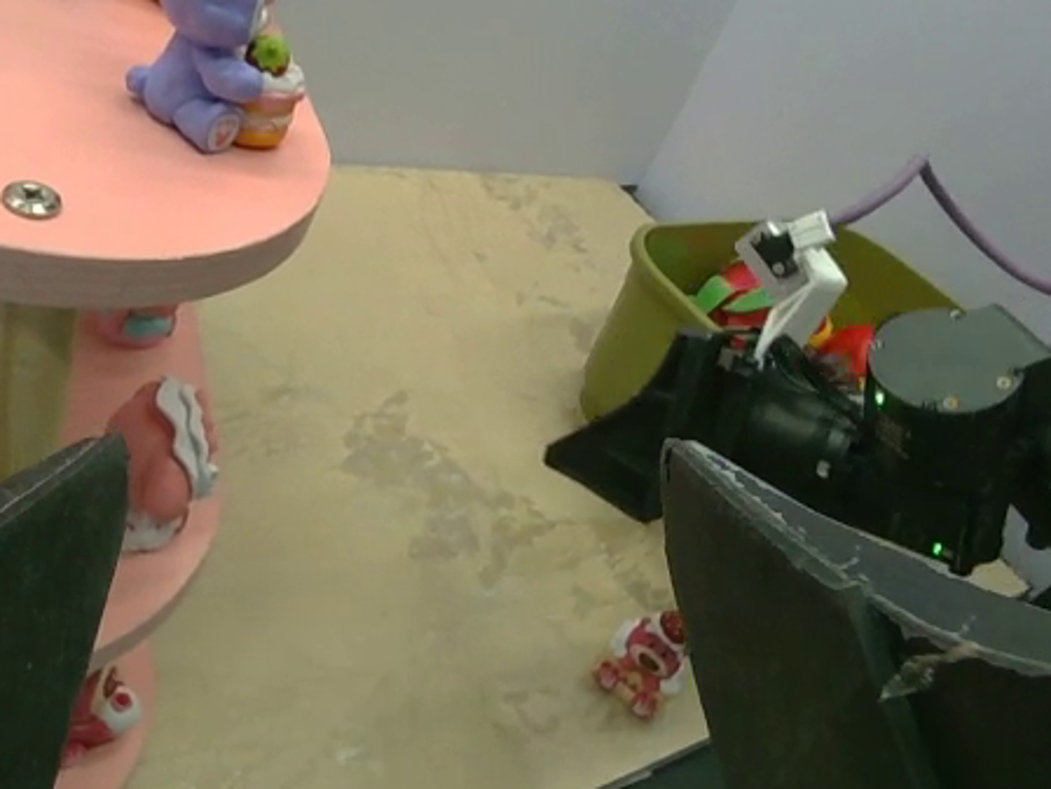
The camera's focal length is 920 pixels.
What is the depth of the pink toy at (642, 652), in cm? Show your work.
Physical size ≈ 5.5 cm
Edges: (619, 634), (682, 683)
Size in the image = √((682 - 619)² + (683 - 634)²) = 80 px
Distance from the camera = focal length · physical size / size in the image = 920 · 5.5 / 80 = 63.2 cm
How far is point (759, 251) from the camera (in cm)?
45.4
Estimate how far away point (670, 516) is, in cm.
14.2
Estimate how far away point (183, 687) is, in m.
0.51
